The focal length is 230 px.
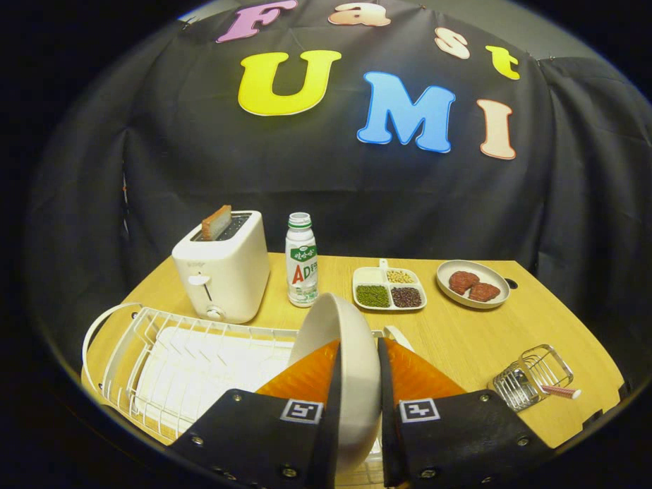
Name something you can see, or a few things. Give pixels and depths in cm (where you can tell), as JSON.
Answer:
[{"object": "wire basket", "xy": [532, 376]}, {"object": "divided tray", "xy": [389, 288], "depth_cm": 48.7}, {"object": "wooden table", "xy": [472, 334], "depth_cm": 34.4}, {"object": "plate", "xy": [345, 362]}, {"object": "bottle", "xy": [301, 260], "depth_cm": 37.3}, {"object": "white dish rack", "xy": [176, 355]}]

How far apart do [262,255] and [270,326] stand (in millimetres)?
164

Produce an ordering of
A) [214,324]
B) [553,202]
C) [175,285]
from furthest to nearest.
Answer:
[553,202]
[175,285]
[214,324]

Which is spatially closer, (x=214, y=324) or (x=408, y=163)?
(x=214, y=324)

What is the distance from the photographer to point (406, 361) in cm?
10.0

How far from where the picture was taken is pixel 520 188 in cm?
66.0

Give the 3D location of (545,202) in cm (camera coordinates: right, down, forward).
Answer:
(94.4, -22.8, 65.2)

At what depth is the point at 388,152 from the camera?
0.66 m

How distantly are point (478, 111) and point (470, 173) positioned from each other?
30.4 cm

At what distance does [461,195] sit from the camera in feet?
2.33

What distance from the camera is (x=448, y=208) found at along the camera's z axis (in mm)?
732

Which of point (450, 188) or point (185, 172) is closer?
point (185, 172)

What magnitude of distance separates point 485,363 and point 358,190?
63.6cm

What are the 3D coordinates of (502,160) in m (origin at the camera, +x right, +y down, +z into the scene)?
(0.655, -0.385, 0.637)

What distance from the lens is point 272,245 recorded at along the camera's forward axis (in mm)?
764

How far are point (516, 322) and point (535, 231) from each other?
677mm

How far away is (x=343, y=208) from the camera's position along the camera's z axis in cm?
73.2

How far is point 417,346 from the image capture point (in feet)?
1.09
